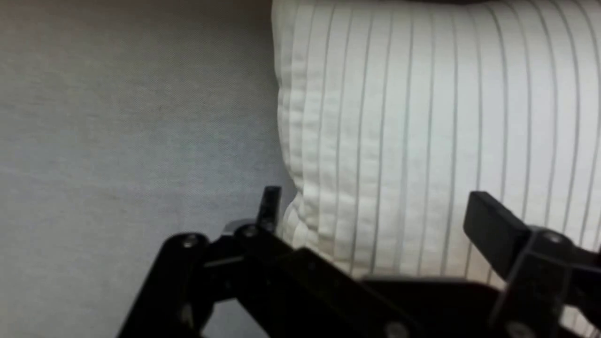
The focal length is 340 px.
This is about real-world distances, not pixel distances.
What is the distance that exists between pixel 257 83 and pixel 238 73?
0.020 m

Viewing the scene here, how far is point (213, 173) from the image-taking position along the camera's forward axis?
37.2 centimetres

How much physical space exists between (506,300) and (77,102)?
401 mm

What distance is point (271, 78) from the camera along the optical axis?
33.8 cm

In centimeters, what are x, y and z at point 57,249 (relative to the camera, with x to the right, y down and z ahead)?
(-29.8, 9.9, 41.9)

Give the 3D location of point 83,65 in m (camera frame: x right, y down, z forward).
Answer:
(-0.216, -0.101, 0.338)

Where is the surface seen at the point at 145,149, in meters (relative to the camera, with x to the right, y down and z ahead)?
(-0.168, -0.021, 0.366)

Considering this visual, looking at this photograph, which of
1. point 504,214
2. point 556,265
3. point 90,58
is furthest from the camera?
point 90,58

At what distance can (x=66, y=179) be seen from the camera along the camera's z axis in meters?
0.383

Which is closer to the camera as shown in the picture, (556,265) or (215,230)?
(556,265)

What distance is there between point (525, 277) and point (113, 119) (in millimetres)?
377

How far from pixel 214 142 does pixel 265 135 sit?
0.055m

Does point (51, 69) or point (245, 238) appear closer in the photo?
point (245, 238)

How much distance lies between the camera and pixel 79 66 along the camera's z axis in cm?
33.9

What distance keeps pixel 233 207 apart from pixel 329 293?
0.314 metres

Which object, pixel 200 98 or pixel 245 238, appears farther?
pixel 200 98

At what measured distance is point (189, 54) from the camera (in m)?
0.333

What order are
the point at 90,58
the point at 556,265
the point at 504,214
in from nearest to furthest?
1. the point at 556,265
2. the point at 504,214
3. the point at 90,58

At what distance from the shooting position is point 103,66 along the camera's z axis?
0.338 m

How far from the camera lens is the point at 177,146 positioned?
364 mm

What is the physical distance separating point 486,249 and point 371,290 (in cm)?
8.7

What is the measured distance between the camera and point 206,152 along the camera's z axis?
366 mm

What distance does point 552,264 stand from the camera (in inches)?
3.72
